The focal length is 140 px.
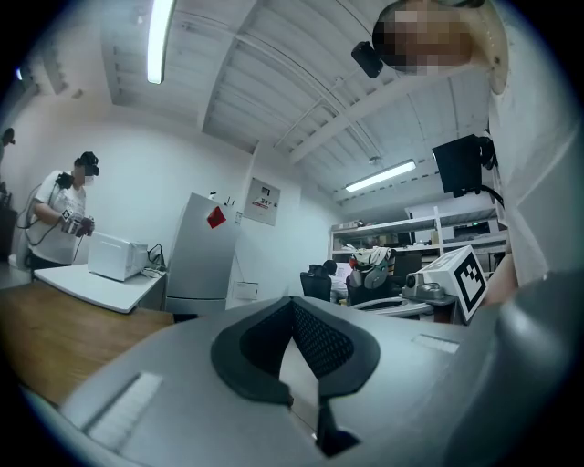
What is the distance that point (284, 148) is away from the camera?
7.124ft

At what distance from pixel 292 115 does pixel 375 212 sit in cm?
289.3

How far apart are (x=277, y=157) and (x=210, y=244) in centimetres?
180.7

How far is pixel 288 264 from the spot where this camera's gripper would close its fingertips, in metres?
1.952

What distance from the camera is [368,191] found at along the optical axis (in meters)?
3.071

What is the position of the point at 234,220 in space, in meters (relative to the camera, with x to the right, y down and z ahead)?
(-0.551, -0.111, 1.242)

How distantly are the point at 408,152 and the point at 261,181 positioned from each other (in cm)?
246.5

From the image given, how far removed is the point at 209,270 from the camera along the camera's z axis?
1035mm

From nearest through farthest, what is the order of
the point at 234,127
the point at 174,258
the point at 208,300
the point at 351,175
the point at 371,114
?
1. the point at 174,258
2. the point at 208,300
3. the point at 371,114
4. the point at 234,127
5. the point at 351,175

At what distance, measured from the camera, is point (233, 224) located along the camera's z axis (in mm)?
1235

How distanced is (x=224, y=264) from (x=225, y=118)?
2.045m

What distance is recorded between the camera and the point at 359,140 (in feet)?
5.802

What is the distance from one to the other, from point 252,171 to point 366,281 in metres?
1.873

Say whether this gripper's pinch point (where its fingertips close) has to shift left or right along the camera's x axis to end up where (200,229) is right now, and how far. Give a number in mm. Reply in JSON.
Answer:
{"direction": "left", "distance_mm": 757}

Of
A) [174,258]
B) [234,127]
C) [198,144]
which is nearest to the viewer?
[174,258]

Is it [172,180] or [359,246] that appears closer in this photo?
[172,180]

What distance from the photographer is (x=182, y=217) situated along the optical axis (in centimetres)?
89.8

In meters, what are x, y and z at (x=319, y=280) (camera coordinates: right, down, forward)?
(0.339, 0.601, 1.632)

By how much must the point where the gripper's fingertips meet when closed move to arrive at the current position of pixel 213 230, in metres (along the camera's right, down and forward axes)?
(-0.681, -0.068, 0.981)

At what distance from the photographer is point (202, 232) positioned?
101.1cm

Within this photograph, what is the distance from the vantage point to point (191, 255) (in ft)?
3.065

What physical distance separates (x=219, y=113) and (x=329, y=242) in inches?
121.86

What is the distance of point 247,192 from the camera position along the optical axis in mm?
1734

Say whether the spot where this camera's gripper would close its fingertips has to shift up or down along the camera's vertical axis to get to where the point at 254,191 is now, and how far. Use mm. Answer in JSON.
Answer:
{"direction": "up", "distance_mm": 611}

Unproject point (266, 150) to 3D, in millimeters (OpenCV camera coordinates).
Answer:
(-413, -1318, 2028)

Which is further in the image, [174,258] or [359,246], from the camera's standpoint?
[359,246]

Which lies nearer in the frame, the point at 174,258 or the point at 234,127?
the point at 174,258
